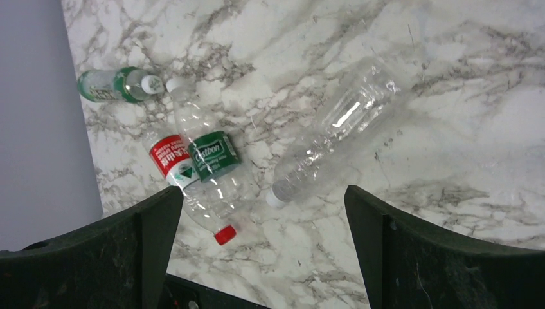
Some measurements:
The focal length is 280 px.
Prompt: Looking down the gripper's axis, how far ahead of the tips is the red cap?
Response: 0.098 m

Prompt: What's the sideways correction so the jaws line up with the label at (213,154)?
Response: Left 0.077 m

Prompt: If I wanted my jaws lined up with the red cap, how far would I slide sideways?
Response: Left 0.066 m

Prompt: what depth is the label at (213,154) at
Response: 0.391 m

